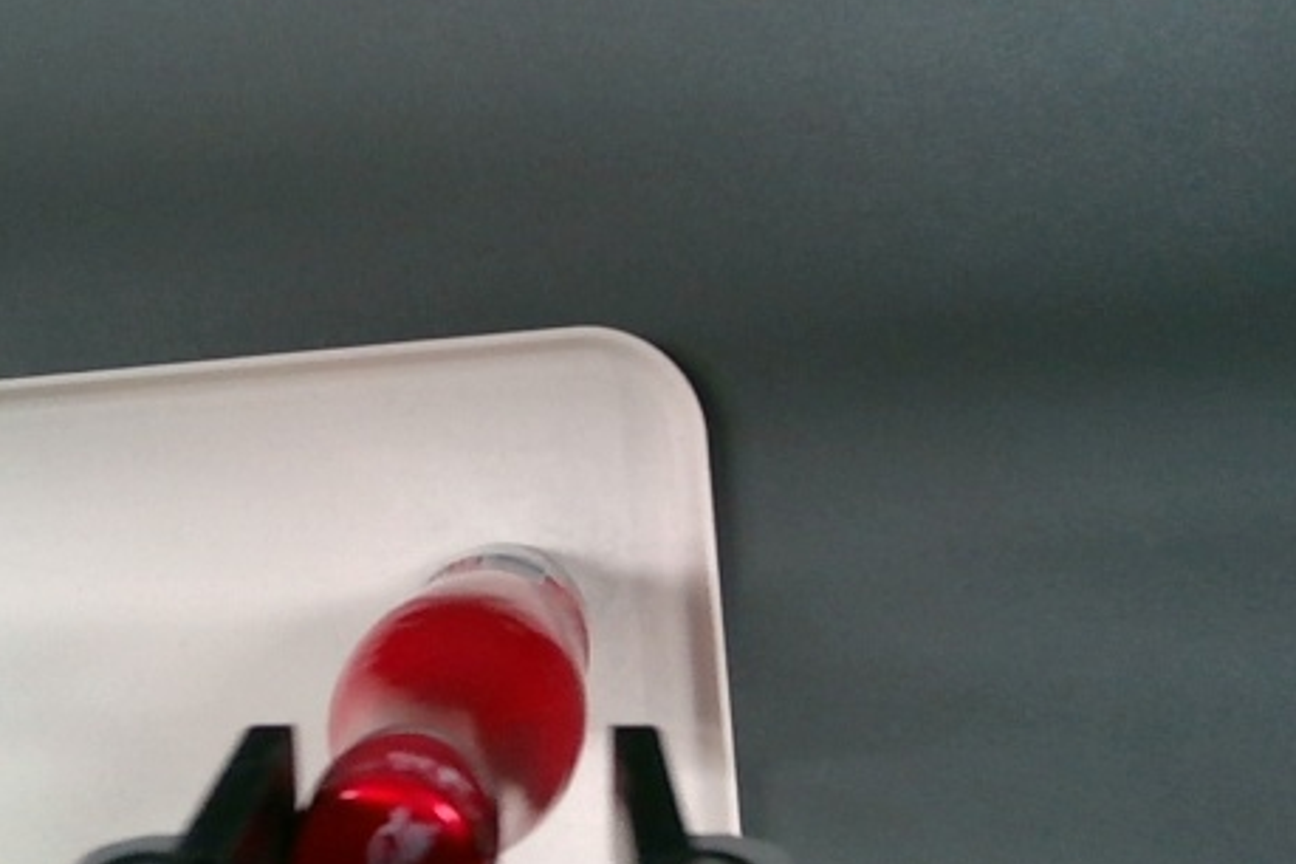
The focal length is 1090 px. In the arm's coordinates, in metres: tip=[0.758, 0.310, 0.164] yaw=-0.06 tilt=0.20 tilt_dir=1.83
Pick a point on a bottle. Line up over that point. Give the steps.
Bottle: pixel (458, 704)
Going straight down, the gripper lands at: (439, 781)
Gap right in the image: about 0.000 m
Gap up in the image: about 0.005 m
Image right, in the arm's axes = (cos(yaw), sin(yaw)) = (cos(-0.06), sin(-0.06)) = (0.998, -0.060)
Image up, in the arm's axes = (-sin(yaw), cos(yaw)) = (0.060, 0.998)
Move = gap right * image right + gap up * image up = 0.000 * (0.998, -0.060) + 0.005 * (0.060, 0.998) = (0.000, 0.005) m
Goal = tip + move = (0.758, 0.310) + (0.000, 0.005) = (0.758, 0.315) m
Distance to move = sqrt(0.000^2 + 0.005^2) = 0.005 m
Lined up already (within 0.02 m)? 0.005 < 0.02, so yes
